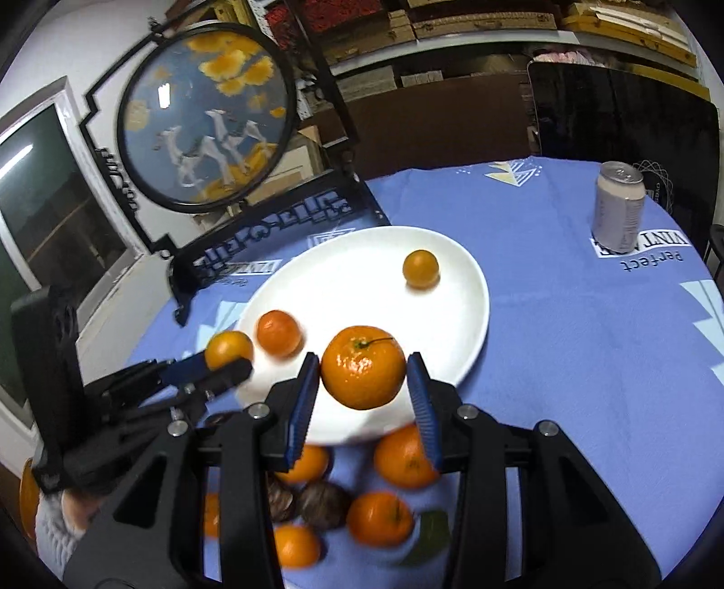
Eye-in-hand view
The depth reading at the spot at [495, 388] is 184 millimetres.
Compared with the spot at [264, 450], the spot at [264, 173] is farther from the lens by 308 millimetres.
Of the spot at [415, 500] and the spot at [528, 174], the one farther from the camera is the spot at [528, 174].
